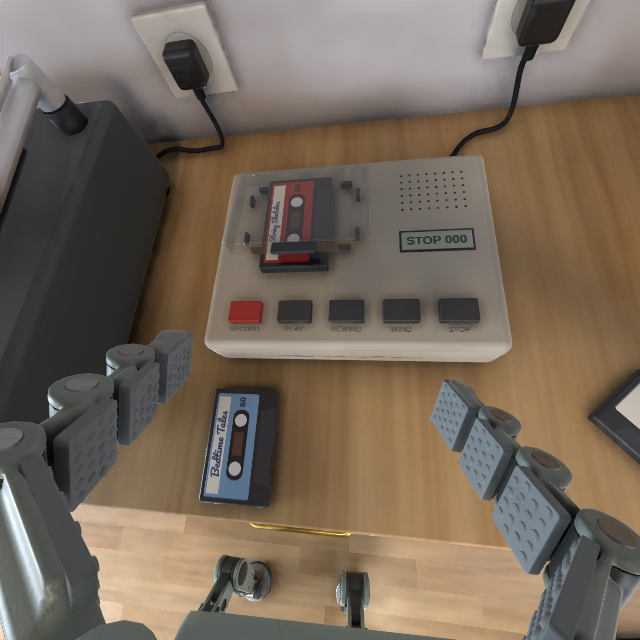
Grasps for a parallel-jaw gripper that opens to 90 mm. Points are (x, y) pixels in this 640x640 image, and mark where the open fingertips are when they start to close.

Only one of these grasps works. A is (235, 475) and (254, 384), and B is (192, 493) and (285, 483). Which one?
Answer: B

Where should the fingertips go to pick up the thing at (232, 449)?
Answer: [[201, 441], [287, 447]]

